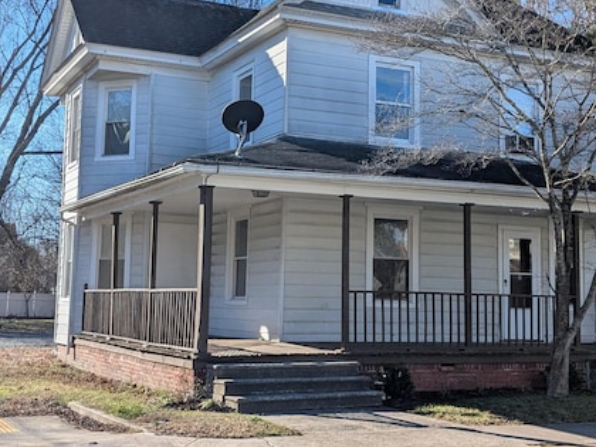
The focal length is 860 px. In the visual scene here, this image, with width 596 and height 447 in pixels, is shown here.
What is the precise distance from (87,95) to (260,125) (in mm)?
4885

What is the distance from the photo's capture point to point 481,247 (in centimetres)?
1611

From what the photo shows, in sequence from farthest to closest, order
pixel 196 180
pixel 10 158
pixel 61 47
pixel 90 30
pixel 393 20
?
pixel 10 158 → pixel 61 47 → pixel 90 30 → pixel 393 20 → pixel 196 180

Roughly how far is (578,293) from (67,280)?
1139 centimetres

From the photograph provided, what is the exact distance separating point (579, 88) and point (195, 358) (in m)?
7.02

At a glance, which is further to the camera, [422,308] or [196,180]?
[422,308]

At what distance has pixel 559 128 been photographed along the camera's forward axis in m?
14.2

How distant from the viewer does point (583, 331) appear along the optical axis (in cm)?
1700

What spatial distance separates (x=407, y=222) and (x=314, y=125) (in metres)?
2.44

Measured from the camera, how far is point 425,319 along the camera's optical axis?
14.3 metres

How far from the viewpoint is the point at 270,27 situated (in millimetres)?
15626

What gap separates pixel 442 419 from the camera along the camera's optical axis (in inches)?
424

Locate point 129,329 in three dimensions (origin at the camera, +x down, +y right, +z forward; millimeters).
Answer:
(1810, -2864, 14763)

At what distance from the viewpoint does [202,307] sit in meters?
11.7

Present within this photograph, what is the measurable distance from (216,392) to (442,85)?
22.3 feet

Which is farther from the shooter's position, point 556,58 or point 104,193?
point 104,193

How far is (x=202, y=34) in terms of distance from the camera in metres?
19.4

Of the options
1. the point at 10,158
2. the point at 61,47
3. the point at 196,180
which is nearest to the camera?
the point at 196,180

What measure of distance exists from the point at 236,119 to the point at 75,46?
694 centimetres

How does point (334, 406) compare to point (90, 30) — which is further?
point (90, 30)

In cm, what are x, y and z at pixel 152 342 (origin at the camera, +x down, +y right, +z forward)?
(186, -228, 1358)

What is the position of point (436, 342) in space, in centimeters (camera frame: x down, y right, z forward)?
(199, 232, 1438)

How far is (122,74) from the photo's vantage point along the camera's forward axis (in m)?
18.2
